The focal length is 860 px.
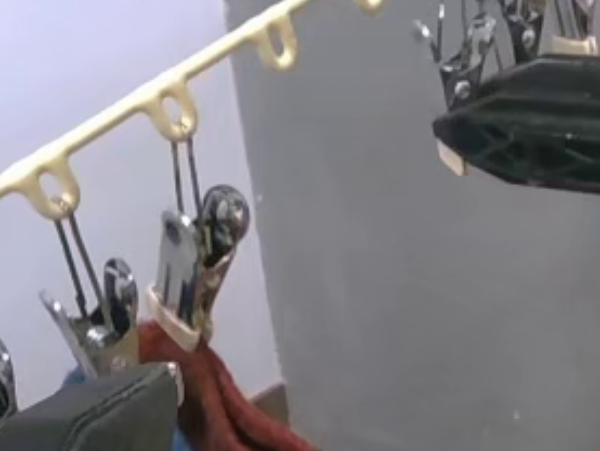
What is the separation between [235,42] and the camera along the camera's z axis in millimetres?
202

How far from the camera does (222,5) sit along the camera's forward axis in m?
1.065

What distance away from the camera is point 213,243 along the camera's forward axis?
209 millimetres

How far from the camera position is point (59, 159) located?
18.5 cm

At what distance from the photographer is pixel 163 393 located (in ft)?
0.320

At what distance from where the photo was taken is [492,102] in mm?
237

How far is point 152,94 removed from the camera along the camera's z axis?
7.53 inches
